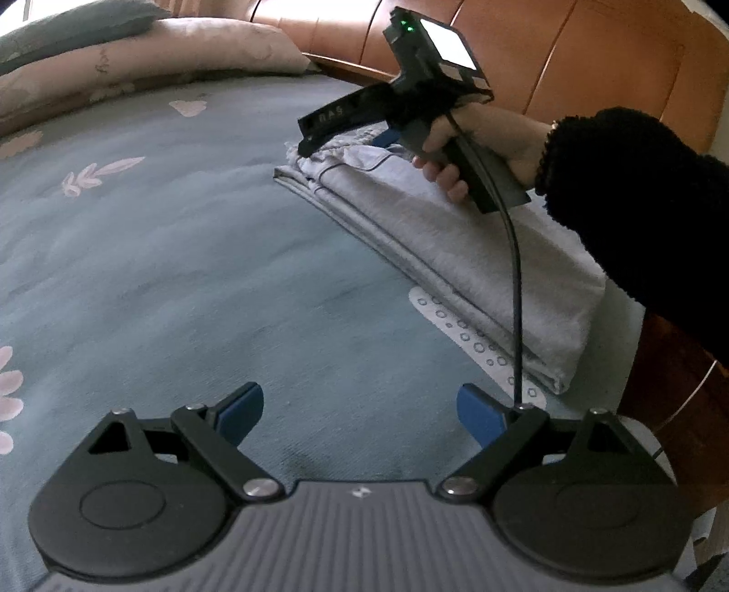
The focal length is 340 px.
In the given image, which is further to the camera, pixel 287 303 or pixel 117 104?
pixel 117 104

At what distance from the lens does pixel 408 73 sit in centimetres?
20.4

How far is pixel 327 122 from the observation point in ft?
0.82

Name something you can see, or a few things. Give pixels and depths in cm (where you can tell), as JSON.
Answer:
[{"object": "pale grey garment", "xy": [433, 246], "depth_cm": 24.1}, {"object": "black cable", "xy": [515, 282]}, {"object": "blue-green bed sheet", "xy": [182, 255], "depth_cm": 22.4}]

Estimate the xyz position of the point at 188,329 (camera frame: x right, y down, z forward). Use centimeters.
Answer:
(-10.2, 1.3, 18.3)

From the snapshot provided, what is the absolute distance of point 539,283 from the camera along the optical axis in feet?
0.82

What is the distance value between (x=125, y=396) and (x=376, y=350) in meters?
0.15

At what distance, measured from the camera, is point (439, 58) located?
187 millimetres

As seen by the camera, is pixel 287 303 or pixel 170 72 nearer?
pixel 287 303

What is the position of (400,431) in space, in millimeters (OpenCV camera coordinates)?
(20, 65, 172)

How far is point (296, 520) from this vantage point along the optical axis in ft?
0.17

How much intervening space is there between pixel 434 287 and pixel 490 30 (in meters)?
0.69

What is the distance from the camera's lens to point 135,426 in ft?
0.24

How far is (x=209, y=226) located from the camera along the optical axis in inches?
9.93

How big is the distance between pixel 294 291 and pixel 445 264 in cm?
10.7

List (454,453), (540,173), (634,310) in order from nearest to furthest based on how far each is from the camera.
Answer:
(454,453) < (540,173) < (634,310)

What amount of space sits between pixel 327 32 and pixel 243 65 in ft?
1.08

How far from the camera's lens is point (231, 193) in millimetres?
292
